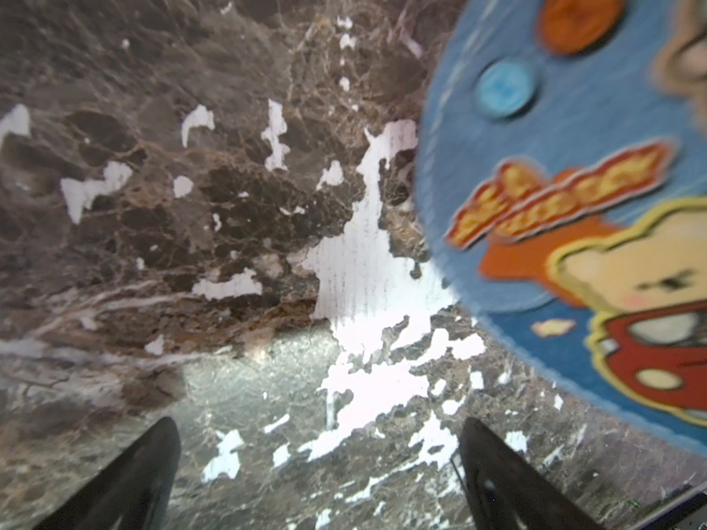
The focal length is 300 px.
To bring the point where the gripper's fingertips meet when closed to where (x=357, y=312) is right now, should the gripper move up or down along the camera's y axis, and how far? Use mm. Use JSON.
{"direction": "up", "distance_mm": 31}

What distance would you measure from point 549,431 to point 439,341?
0.131 meters

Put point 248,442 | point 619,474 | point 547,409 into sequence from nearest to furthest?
1. point 248,442
2. point 547,409
3. point 619,474

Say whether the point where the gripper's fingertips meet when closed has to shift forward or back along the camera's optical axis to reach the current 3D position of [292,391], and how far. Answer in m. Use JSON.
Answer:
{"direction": "forward", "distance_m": 0.028}

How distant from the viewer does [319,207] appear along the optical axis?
0.110m

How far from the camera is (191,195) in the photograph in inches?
3.53

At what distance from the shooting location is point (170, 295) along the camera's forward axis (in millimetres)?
93

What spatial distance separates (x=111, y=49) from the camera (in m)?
0.073

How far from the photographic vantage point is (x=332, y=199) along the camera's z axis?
11.1 cm

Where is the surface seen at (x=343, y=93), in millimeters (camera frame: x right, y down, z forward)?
(-4, -56, 104)

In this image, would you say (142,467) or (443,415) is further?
(443,415)

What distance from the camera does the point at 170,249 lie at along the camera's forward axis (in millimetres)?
90

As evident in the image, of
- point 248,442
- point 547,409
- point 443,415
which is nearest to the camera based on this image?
point 248,442

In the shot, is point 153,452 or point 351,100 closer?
point 153,452

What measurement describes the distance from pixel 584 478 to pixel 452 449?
0.161m

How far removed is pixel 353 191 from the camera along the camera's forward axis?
114mm

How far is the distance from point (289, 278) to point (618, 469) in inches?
13.53

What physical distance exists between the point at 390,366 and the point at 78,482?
0.412 ft

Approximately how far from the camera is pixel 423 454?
16.9 centimetres

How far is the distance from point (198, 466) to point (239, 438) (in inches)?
0.70

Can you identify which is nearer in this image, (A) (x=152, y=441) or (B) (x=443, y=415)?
(A) (x=152, y=441)

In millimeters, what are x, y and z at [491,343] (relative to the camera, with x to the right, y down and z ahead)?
(73, 40, 171)

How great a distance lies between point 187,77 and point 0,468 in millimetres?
129

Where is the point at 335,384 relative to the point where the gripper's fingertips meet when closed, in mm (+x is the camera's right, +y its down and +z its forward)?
(2, -1, 37)

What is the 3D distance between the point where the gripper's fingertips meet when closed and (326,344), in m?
0.036

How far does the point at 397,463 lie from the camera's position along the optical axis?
16.1 cm

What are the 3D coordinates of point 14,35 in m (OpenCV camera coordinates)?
(-0.084, -0.054, 0.064)
